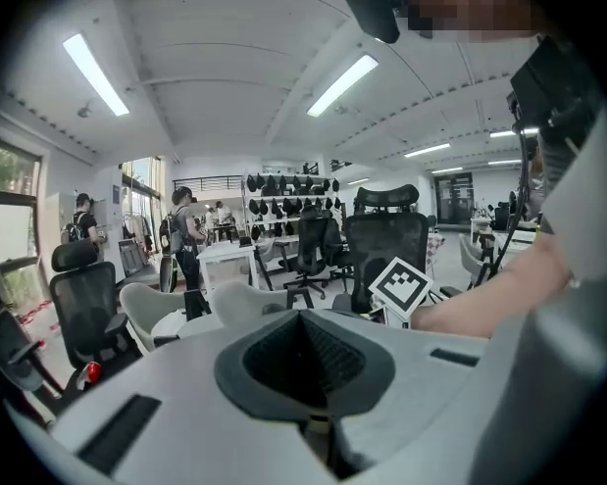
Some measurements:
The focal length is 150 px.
Check: the spot at pixel (196, 130) nearer than 4m to camera? (Y/N) Y.
Tell me the distance from the viewpoint to the spot at pixel (406, 236). Use metres. Reply in plain English. 0.79m from the camera.
Estimate how far from the lens the spot at pixel (257, 128) is. Use metres. Reply in plain English. Roughly 2.38m.
Which one is deeper in the image, the spot at pixel (284, 151) or the spot at pixel (375, 163)? Reply in plain English. The spot at pixel (375, 163) is the farther one.
